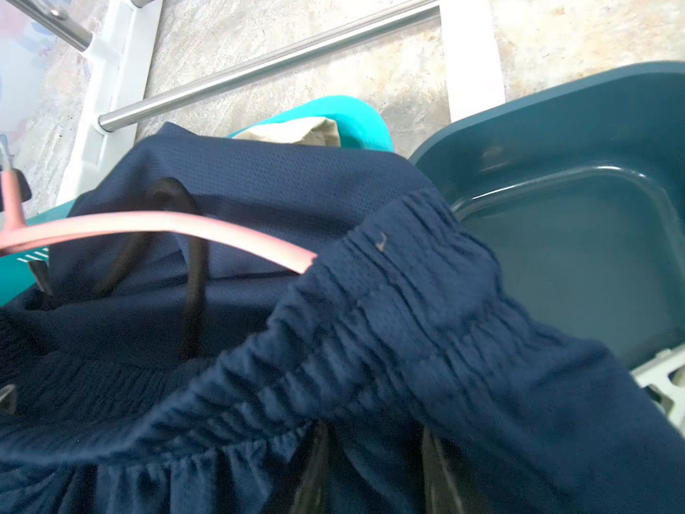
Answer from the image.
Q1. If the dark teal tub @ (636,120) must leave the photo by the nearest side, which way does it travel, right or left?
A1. right

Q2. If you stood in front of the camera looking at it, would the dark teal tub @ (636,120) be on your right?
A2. no

